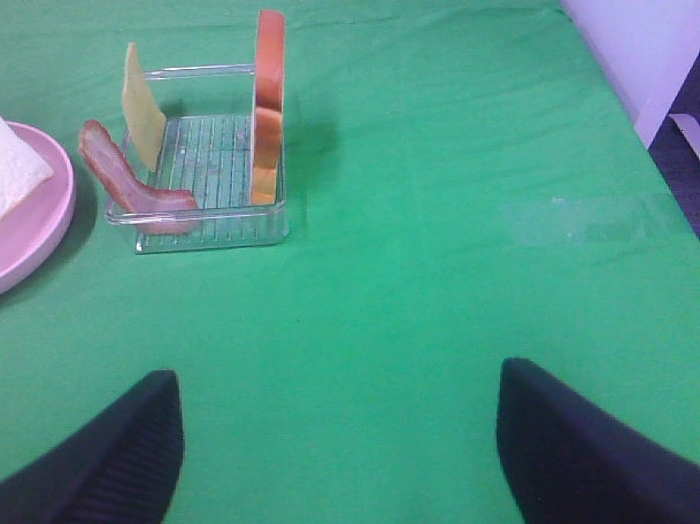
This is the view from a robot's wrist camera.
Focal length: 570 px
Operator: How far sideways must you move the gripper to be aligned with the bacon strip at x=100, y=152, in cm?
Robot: Best guess: 16.2 cm to the left.
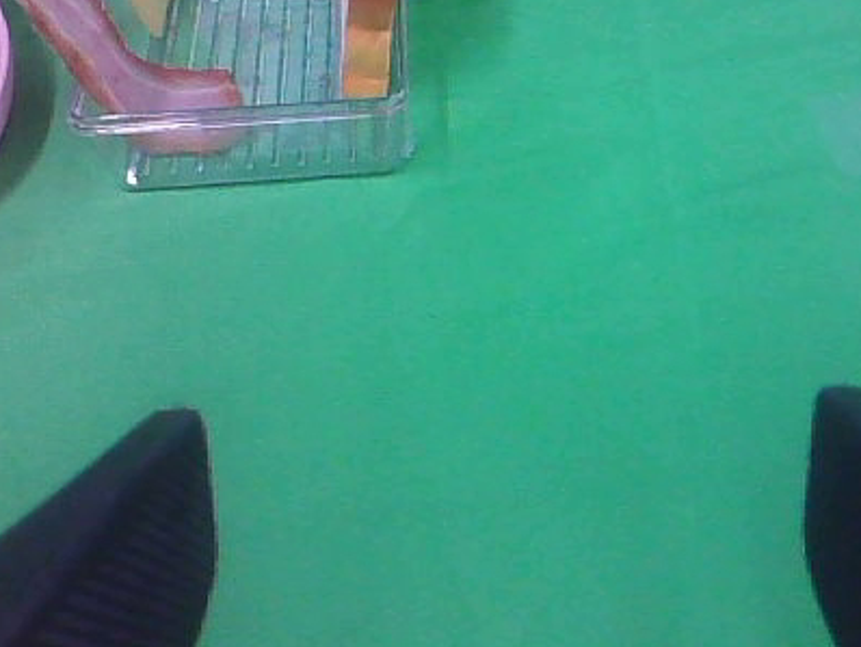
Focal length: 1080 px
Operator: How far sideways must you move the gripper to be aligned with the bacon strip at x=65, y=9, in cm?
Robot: Best guess: 16.1 cm to the left.
